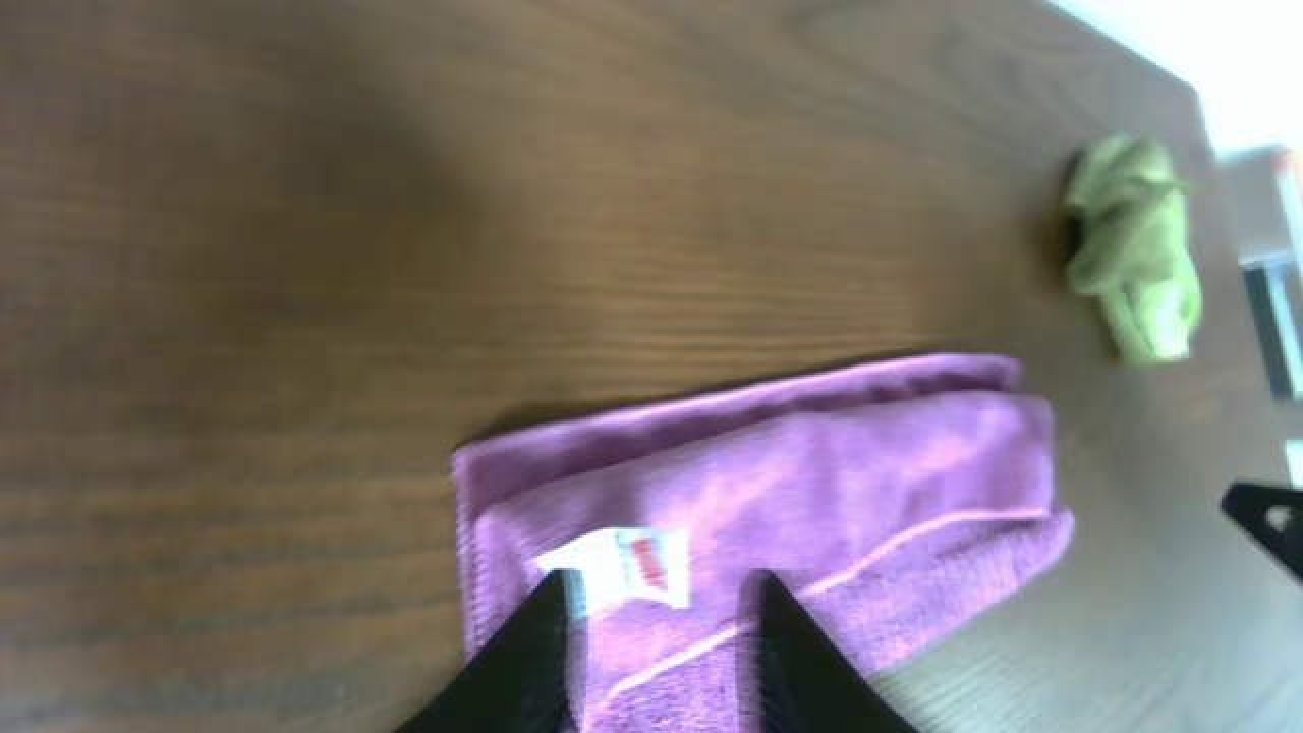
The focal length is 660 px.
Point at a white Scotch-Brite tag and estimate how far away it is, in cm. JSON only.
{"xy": [626, 558], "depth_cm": 17.2}
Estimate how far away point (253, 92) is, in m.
0.17
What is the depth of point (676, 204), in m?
0.26
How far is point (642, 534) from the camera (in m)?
0.18
